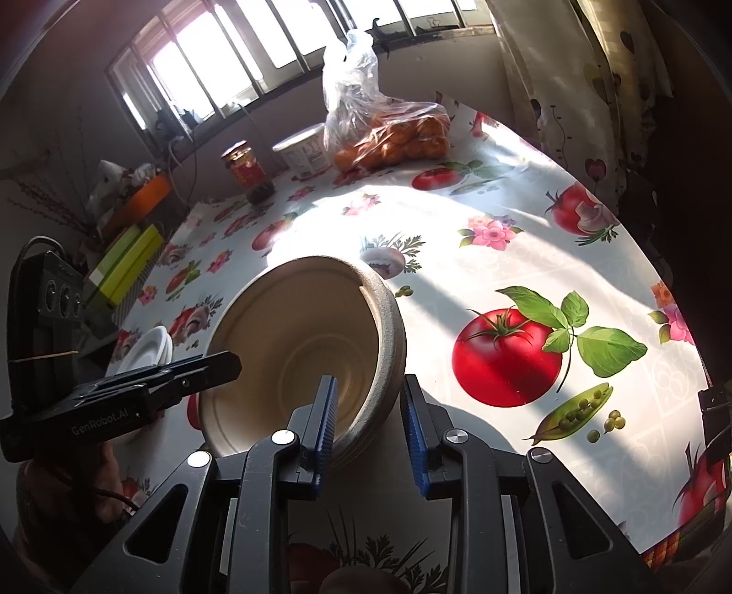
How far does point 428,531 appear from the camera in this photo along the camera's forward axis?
0.344 feet

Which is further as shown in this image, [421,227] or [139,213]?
[139,213]

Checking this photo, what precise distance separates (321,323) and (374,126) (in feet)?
1.20

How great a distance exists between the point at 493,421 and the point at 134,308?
643 mm

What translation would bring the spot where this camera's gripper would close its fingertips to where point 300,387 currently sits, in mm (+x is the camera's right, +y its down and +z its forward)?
(-44, 14, 48)

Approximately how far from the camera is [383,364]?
10.8cm

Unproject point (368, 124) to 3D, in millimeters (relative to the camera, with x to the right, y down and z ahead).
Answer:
(4, -299, 381)

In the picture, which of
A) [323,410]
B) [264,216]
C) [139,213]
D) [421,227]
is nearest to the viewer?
[323,410]

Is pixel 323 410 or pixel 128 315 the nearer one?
pixel 323 410

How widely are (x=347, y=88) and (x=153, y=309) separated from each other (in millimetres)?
522

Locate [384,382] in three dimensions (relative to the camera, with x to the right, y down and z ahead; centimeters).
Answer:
(0.7, 2.7, 10.4)

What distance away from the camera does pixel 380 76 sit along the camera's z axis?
50.4cm

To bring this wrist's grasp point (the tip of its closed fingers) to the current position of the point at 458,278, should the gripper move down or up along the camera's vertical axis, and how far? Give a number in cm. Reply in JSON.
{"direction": "up", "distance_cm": 6.0}

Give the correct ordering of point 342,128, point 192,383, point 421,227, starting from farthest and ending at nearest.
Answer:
1. point 342,128
2. point 421,227
3. point 192,383

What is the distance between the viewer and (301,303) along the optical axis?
17.9cm

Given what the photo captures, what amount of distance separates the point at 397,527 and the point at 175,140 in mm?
1039

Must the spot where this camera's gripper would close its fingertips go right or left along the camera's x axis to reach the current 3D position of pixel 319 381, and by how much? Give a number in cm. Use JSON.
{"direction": "left", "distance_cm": 3.1}

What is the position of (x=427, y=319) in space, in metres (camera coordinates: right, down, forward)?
(0.042, 0.006, 0.191)

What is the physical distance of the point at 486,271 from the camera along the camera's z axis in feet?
0.65

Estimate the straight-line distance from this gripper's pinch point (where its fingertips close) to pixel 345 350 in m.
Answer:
0.05

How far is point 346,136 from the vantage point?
40.1 centimetres

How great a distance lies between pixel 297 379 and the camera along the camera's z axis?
180 millimetres

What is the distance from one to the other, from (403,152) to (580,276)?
31.6 cm

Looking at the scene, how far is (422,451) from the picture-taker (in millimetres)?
75

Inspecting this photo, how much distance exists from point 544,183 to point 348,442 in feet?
0.97

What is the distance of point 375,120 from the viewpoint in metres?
0.38

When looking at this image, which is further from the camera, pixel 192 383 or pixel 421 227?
pixel 421 227
